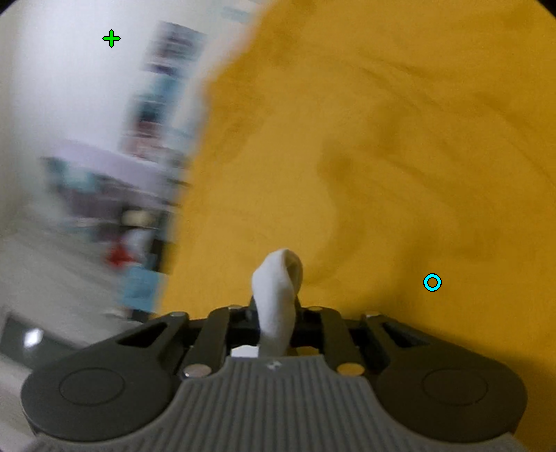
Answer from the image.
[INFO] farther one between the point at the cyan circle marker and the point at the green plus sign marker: The point at the green plus sign marker.
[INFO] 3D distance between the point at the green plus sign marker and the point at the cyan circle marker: 2182 millimetres.
